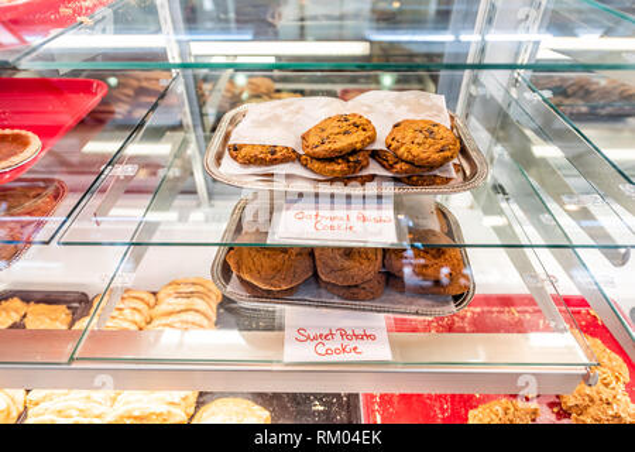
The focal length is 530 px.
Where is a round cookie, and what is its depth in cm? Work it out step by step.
Pixel: (271, 266)
Edges: (227, 262), (312, 269)
Apparent size = sqrt((312 - 227)^2 + (269 - 262)^2) = 85 px
Real size: about 10.0 cm
Distance from the camera = focal length * real size / apparent size = 530 * 10.0 / 85 = 62.4 cm
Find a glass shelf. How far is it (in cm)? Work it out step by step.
Pixel: (408, 336)
Edges: (95, 319), (573, 324)
Apparent size = sqrt((573 - 95)^2 + (324 - 319)^2) = 478 px
Real size: about 57.9 cm
Distance from the camera = focal length * real size / apparent size = 530 * 57.9 / 478 = 64.2 cm
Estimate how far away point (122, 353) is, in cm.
61.0
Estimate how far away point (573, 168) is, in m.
0.672
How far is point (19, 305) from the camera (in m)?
0.725
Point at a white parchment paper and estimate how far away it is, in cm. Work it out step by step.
Pixel: (313, 110)
Edges: (229, 141), (446, 110)
Apparent size = sqrt((446 - 229)^2 + (141 - 110)^2) = 219 px
Real size: about 25.9 cm
Distance from the camera = focal length * real size / apparent size = 530 * 25.9 / 219 = 62.7 cm
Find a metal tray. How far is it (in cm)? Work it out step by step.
Pixel: (459, 184)
Edges: (205, 158), (487, 173)
Apparent size = sqrt((487 - 205)^2 + (173 - 158)^2) = 282 px
Real size: about 32.5 cm
Distance from the camera = focal length * real size / apparent size = 530 * 32.5 / 282 = 61.1 cm
